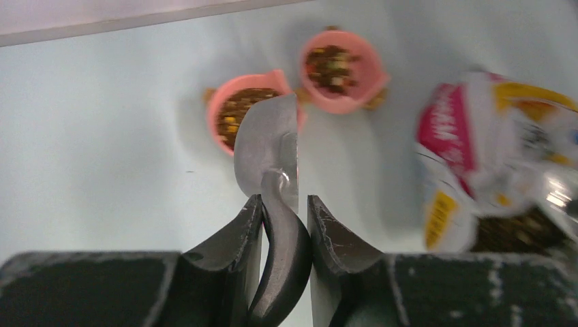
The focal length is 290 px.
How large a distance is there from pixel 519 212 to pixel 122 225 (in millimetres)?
483

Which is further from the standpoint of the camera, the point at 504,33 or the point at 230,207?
the point at 504,33

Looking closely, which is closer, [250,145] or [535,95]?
[250,145]

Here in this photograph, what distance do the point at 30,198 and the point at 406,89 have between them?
59.5cm

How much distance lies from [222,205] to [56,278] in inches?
15.85

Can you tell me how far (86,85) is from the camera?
0.441m

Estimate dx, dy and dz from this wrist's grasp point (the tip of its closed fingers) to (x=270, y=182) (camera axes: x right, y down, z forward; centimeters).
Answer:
(-0.9, -0.9, 0.1)

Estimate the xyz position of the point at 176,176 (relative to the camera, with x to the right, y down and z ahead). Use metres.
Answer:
(-0.167, 0.018, 0.426)

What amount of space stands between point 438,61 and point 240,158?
0.501m

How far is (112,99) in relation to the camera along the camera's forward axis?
441 millimetres

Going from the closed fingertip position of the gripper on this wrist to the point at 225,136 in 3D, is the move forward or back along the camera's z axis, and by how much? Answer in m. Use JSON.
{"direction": "forward", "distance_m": 0.263}

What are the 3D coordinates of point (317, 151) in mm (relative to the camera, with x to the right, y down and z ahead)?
(41, -19, 463)

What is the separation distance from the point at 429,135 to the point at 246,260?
1.339 ft

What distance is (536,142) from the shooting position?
1.101ft

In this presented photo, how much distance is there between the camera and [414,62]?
528 millimetres

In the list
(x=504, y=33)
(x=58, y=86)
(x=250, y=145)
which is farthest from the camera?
(x=504, y=33)

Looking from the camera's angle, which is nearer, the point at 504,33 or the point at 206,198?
the point at 206,198

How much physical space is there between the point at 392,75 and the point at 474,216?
0.948 feet

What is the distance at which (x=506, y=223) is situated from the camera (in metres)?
0.337

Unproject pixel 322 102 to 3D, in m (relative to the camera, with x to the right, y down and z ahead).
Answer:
(0.045, -0.090, 0.432)

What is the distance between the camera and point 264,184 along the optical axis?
151 millimetres

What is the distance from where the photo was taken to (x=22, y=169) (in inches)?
15.81

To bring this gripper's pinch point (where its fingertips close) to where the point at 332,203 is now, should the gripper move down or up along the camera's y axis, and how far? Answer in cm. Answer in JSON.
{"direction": "down", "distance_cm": 4.1}

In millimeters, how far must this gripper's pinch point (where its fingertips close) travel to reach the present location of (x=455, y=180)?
277

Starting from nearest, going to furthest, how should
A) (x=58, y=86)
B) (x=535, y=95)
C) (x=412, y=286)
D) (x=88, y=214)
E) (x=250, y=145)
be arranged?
(x=412, y=286), (x=250, y=145), (x=535, y=95), (x=88, y=214), (x=58, y=86)

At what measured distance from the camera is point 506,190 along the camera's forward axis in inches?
12.14

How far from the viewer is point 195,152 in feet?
1.436
